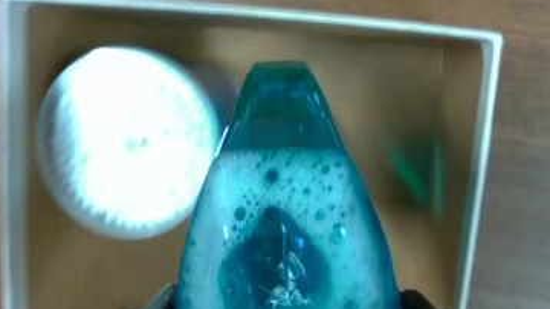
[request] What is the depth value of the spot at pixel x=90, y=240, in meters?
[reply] 0.273m
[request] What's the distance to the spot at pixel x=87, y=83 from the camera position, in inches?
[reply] 8.4in
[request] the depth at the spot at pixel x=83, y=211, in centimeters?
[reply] 22.4cm
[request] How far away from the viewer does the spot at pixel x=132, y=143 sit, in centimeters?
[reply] 21.5cm
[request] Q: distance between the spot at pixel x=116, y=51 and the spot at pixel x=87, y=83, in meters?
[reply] 0.019m
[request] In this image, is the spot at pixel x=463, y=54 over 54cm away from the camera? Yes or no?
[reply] no
